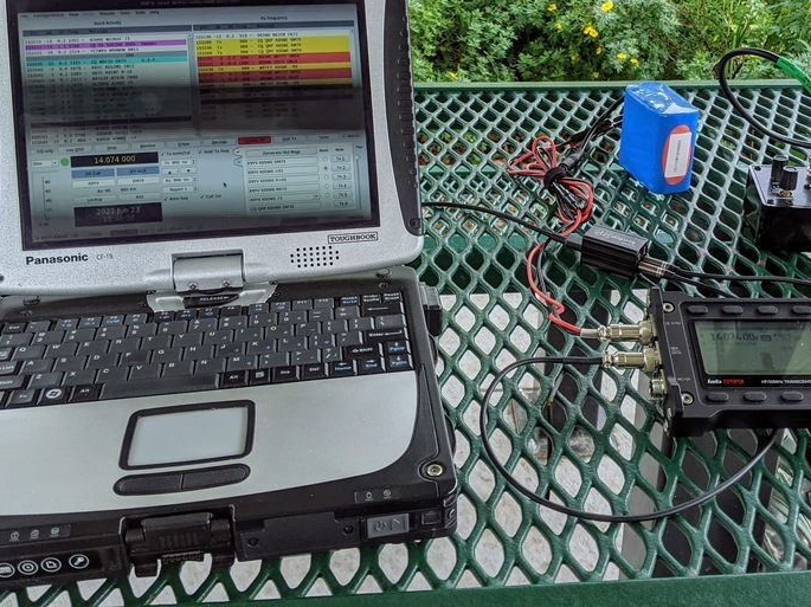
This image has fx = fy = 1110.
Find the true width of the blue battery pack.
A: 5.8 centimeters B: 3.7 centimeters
A
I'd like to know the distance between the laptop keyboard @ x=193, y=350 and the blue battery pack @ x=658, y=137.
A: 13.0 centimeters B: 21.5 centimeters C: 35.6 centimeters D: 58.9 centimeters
C
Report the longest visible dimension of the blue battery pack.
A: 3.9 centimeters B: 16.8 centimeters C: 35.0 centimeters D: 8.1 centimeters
D
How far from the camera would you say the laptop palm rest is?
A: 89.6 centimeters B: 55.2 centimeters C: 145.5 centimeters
B
